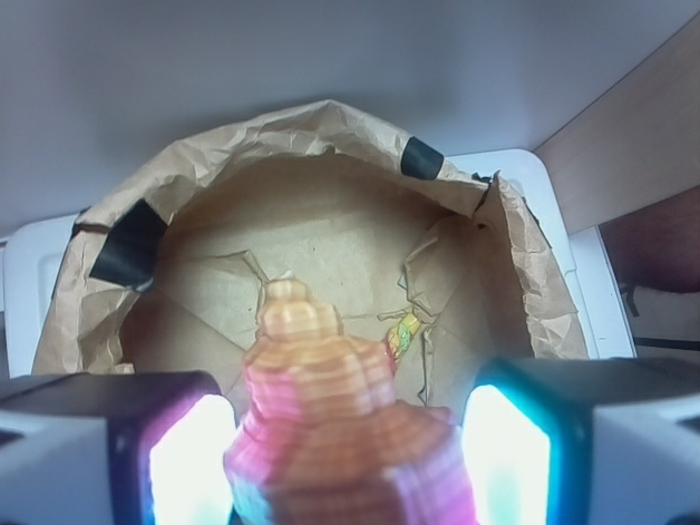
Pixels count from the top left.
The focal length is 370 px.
direct distance the brown paper bowl at column 272, row 159–the spot at pixel column 564, row 234 - 23.8 centimetres
est. distance the spot at pixel column 623, row 17 to the spot at pixel column 543, row 90 - 6.0 centimetres
the spot at pixel column 623, row 17 observed depth - 16.3 centimetres
measured depth of the spot at pixel column 221, row 106 - 17.5 centimetres
the brown paper bowl at column 272, row 159 depth from viewpoint - 20.2 centimetres
farther target (the spot at pixel column 95, row 281, the spot at pixel column 544, row 29) - the spot at pixel column 544, row 29
